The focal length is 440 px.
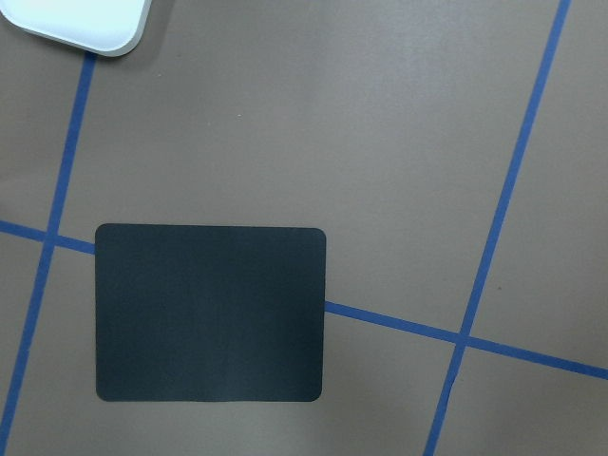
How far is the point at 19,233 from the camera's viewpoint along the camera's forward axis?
393 millimetres

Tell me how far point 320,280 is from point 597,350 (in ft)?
0.932

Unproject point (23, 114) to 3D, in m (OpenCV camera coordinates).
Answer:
(-0.248, -0.099, 0.386)

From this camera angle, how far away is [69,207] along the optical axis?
1.293 ft

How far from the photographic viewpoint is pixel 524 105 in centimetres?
40.9

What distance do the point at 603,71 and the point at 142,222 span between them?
0.451 m

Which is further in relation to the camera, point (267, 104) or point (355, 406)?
point (355, 406)

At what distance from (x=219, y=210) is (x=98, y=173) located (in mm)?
113

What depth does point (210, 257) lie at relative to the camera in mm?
404

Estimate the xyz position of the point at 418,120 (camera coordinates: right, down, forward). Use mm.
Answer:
(105, -98, 405)

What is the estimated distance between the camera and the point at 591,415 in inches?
17.20

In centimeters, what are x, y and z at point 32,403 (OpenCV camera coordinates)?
(-25.2, 16.5, 40.5)

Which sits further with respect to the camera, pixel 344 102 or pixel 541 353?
pixel 541 353

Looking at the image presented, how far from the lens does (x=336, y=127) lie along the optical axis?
40.1cm

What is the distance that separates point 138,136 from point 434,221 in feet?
0.928

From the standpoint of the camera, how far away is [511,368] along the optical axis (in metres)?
0.428

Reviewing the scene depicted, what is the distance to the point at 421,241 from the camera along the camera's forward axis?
0.413 m

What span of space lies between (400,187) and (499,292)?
140 mm

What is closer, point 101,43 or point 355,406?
point 101,43

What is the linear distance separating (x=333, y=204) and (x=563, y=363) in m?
0.277

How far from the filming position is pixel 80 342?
404 mm
